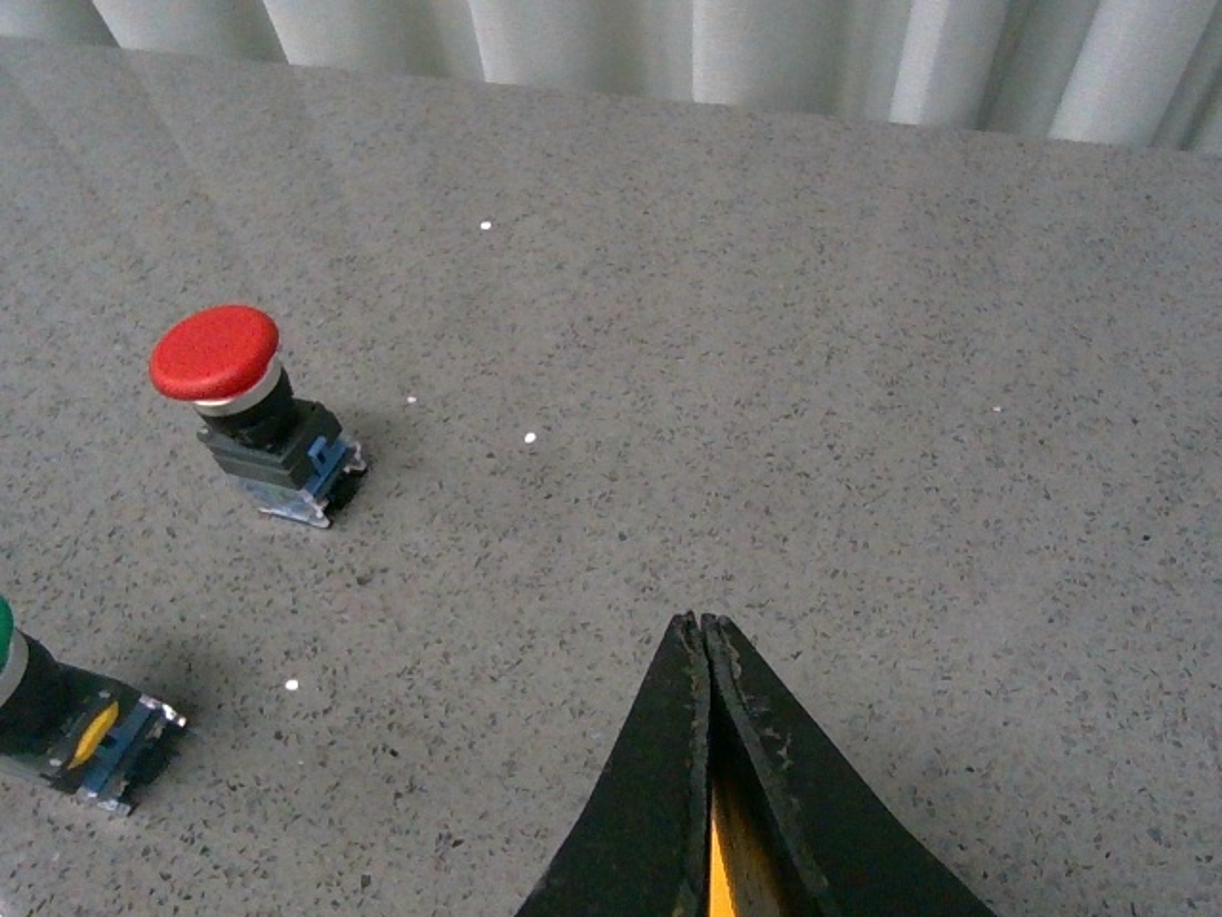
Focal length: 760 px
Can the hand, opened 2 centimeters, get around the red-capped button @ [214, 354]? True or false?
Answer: False.
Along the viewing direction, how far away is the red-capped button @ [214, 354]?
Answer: The depth is 22.2 centimeters.
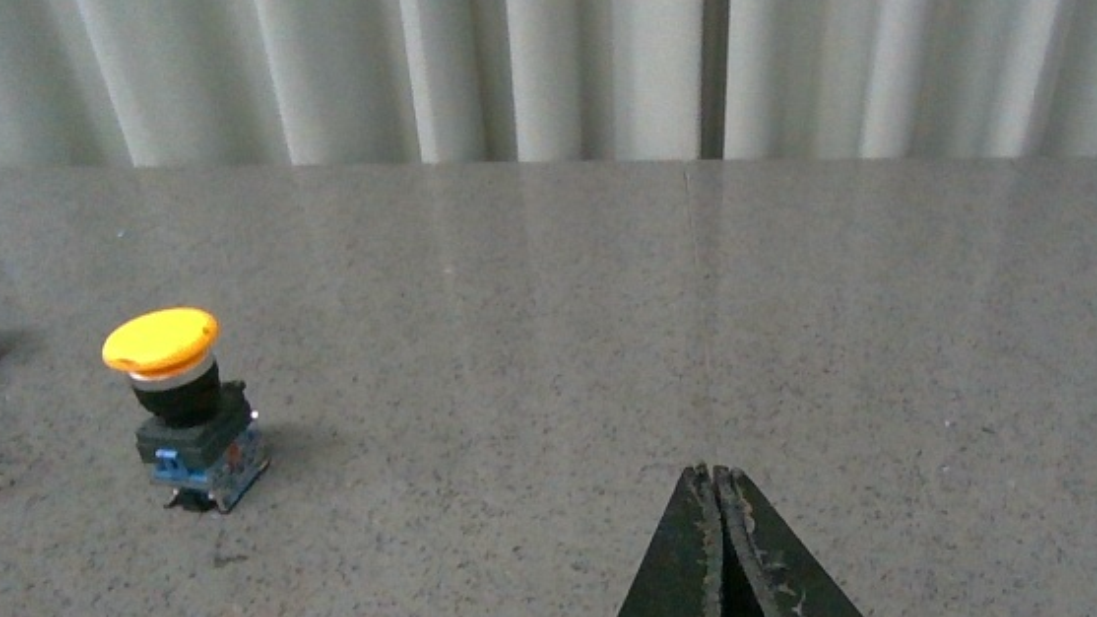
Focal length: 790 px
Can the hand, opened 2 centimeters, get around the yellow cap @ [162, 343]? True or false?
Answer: False.
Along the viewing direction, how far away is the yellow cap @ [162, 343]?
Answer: The depth is 28.3 centimeters.
